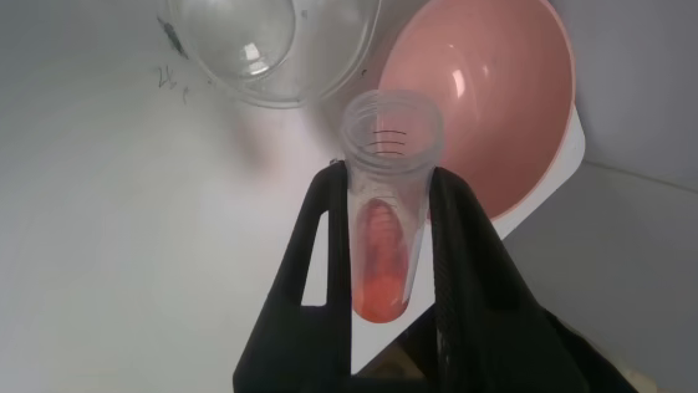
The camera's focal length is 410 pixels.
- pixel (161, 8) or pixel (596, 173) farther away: pixel (596, 173)
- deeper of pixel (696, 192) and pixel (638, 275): pixel (638, 275)
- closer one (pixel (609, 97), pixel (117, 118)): pixel (117, 118)
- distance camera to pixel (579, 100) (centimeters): 37
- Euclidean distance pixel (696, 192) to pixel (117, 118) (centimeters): 44
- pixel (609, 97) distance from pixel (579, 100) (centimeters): 3
